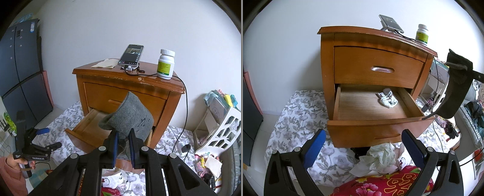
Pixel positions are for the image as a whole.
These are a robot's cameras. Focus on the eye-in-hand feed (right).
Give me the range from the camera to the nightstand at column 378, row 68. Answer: 0.336 m
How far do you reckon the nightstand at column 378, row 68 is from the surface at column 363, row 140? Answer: 0.268 m
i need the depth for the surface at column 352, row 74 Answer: 0.341 m
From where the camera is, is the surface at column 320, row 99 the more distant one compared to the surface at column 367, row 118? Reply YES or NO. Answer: YES
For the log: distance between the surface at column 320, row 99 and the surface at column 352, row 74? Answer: 0.444 m
